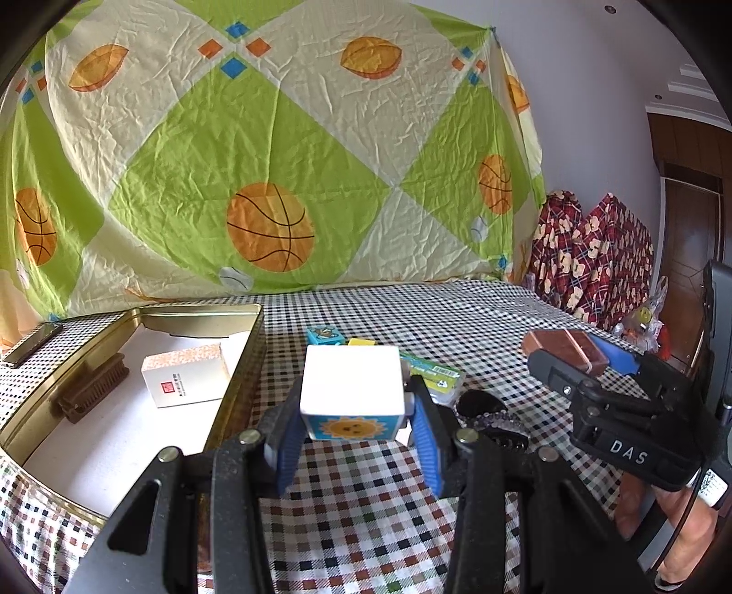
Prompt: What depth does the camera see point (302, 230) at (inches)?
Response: 18.7in

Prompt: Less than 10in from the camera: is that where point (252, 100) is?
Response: no

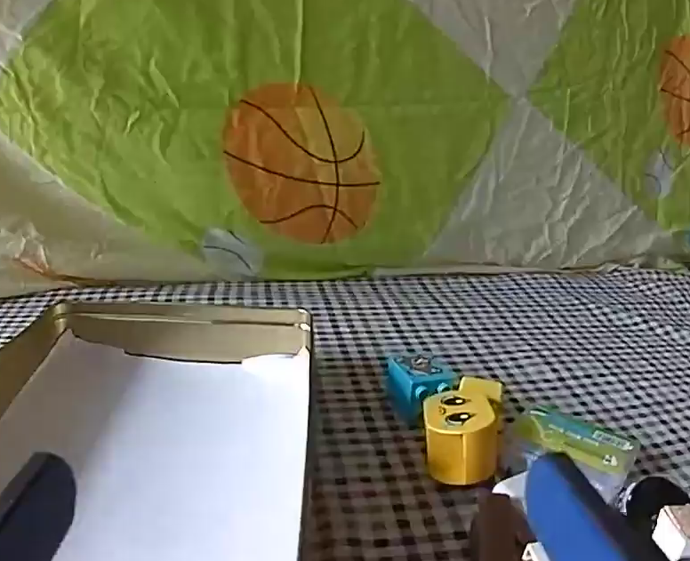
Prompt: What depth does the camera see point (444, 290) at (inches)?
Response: 23.2in

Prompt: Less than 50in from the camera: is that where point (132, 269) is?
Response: yes

